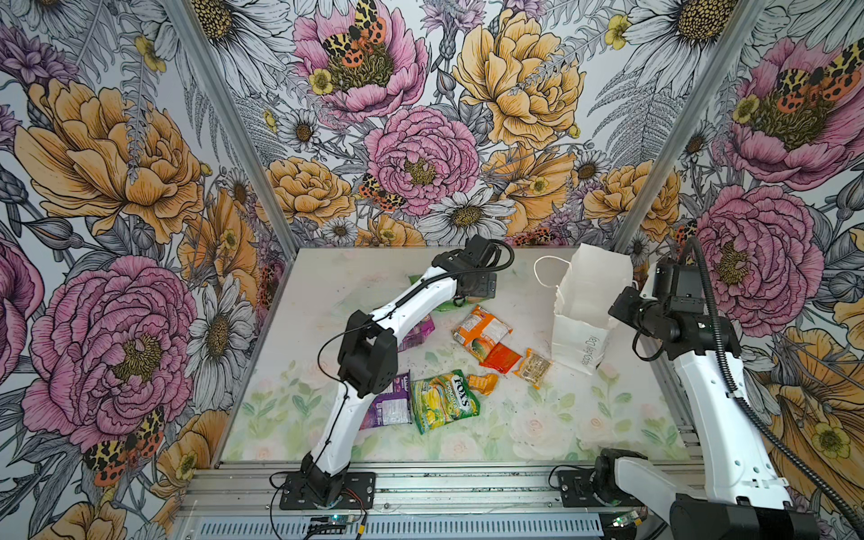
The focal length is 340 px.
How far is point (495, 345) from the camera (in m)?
0.96
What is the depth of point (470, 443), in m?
0.82
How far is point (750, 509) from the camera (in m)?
0.37
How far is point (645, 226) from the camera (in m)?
1.13
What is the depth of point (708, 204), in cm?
86.8
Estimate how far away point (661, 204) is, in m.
1.05
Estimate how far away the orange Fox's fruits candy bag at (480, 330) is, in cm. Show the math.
Actual span: about 11.9 cm
Endpoints: (466, 316), (495, 345)
Span in pixels = sqrt((495 - 466)^2 + (345 - 316)^2) = 41 px
Depth = focal length * actual span / span in pixels = 340 * 11.9 / 41 = 98.7 cm
